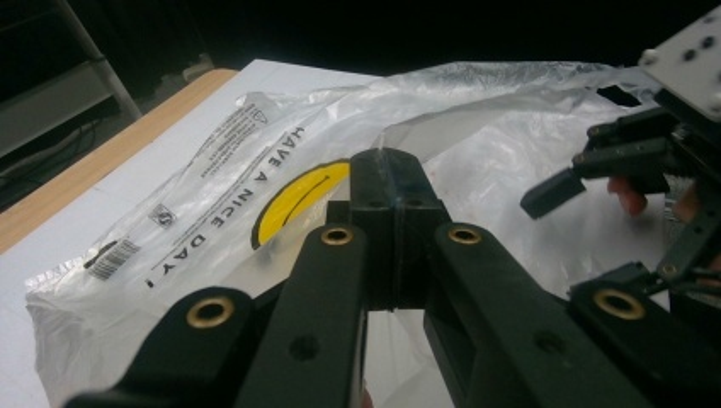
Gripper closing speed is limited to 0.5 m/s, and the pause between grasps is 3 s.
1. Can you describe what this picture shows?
A black robot gripper is in front of a printed plastic bag lying on a white surface, with another gripper at the right.
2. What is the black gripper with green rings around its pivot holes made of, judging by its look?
The rings are brass-coloured, not green; it looks like plastic.
3. what depth is pixel x=262, y=313 at
6.9 centimeters or so.
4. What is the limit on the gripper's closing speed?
0.5 m/s
5. Does the yellow smiley seen at x=298, y=199 fall at a range of less than 20 centimeters from the camera?
no
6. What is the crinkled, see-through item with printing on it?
It is a clear plastic bag.
